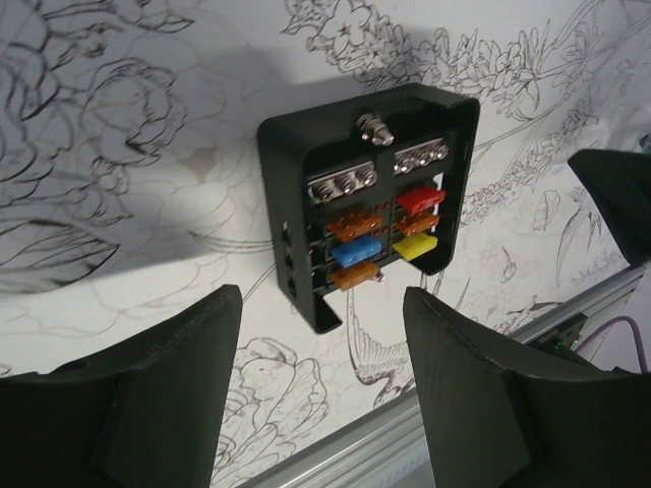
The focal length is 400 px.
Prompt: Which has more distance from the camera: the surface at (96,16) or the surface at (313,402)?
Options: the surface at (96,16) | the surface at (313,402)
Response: the surface at (313,402)

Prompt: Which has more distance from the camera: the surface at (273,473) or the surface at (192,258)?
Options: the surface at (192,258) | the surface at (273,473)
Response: the surface at (273,473)

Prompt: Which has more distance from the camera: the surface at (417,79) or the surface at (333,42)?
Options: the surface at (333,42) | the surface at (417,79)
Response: the surface at (417,79)

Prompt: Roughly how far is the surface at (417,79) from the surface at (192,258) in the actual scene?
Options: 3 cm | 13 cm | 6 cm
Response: 13 cm

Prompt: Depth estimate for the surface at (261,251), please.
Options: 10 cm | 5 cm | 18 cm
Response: 18 cm

